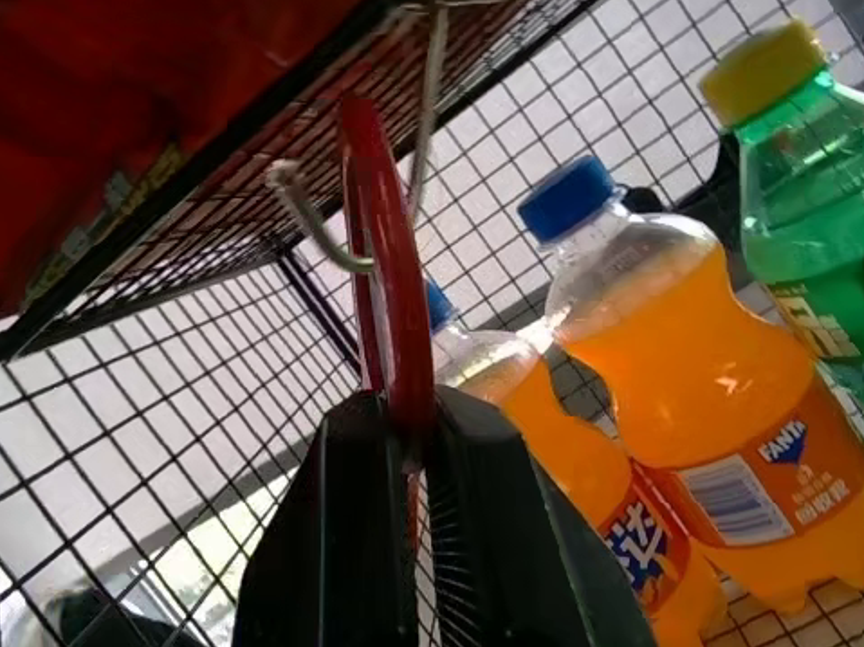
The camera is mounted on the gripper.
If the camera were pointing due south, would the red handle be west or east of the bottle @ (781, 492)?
east
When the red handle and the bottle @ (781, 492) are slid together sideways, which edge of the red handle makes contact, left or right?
right
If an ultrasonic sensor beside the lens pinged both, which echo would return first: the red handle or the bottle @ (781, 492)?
the red handle
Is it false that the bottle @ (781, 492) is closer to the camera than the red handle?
yes
